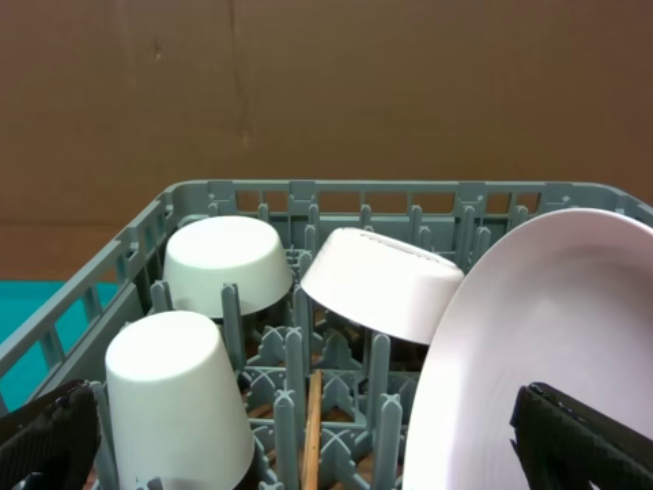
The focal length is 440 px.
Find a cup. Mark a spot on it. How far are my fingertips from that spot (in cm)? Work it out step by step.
Where the fingertips would meet: at (305, 405), depth ~ 9.5 cm
Cup: at (184, 444), depth ~ 21.4 cm
Ahead = object depth - fingertip depth = 21.4 - 9.5 = 11.9 cm
Right of the fingertips ~ -5.9 cm
Down from the fingertips ~ 6.3 cm
Total distance = sqrt(ahead**2 + right**2 + down**2) = sqrt(11.9**2 + (-5.9)**2 + 6.3**2) = 14.7 cm
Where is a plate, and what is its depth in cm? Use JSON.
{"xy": [589, 312], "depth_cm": 17.6}
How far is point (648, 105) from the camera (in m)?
0.527
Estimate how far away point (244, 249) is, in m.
0.370
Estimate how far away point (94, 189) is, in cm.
65.1
